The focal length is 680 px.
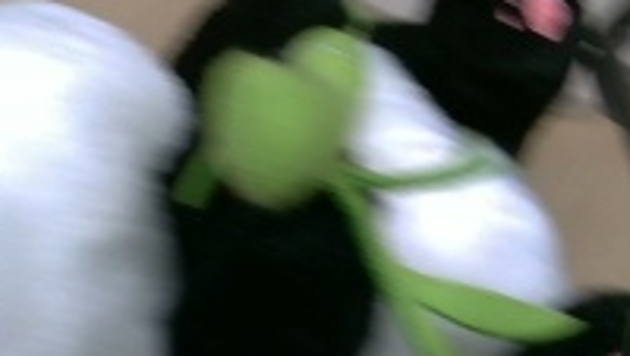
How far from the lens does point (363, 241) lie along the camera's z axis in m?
0.138

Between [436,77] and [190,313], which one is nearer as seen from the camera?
[190,313]

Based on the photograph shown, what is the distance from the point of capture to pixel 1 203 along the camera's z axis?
119 mm

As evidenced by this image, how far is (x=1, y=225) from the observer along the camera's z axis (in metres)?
0.118

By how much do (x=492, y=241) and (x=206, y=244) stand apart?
6.0cm

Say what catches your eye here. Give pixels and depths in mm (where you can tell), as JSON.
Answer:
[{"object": "green bamboo sprig", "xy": [316, 155], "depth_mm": 134}, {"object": "black-and-white plush panda", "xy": [96, 297]}]

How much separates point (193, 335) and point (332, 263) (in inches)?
1.23

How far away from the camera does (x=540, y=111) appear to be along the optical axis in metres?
0.178

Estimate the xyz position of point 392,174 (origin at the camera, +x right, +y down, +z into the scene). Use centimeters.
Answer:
(1.6, -0.1, 14.8)

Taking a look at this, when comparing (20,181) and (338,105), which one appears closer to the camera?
(20,181)

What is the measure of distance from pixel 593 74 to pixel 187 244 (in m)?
0.117

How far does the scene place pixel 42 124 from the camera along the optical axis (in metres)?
0.127

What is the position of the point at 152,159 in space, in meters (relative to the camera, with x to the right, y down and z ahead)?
(-0.034, -0.004, 0.141)

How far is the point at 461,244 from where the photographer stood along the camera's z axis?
0.145 metres

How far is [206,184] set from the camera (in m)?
0.142

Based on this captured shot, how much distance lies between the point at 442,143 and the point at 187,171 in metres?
0.058

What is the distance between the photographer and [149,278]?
13.2 cm
